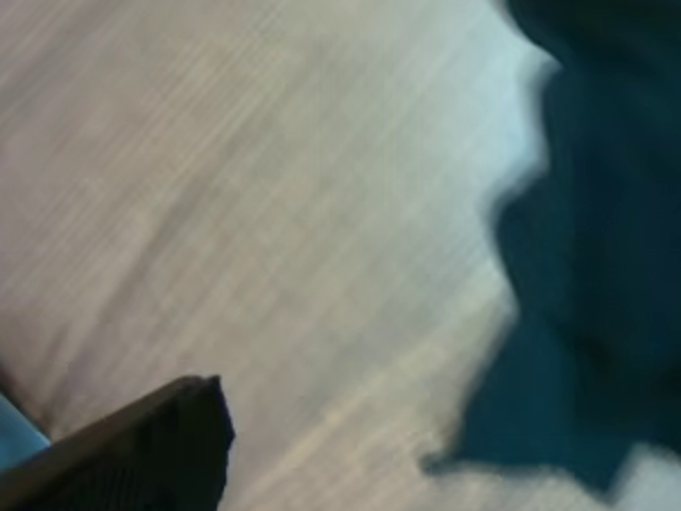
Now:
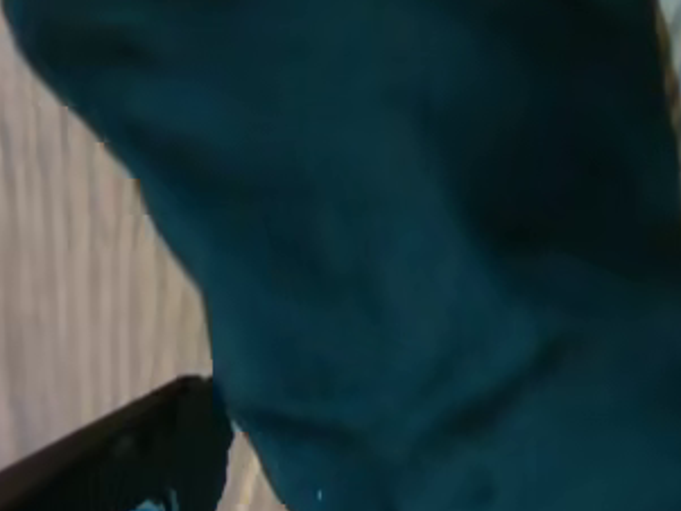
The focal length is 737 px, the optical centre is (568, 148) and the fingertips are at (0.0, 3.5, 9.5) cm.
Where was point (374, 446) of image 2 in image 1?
[616, 374]
